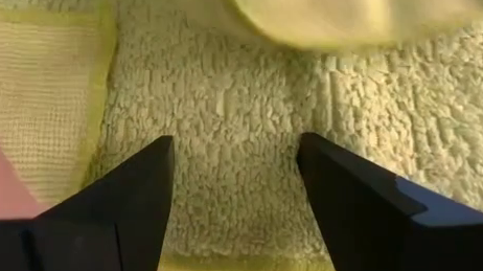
| required lateral move for the towel at (21,51) | Left |
| fingertips to the towel at (21,51) along approach axis | 2.1 centimeters |
| vertical gripper jog to the towel at (21,51) in wrist frame | Up 2.7 centimeters |
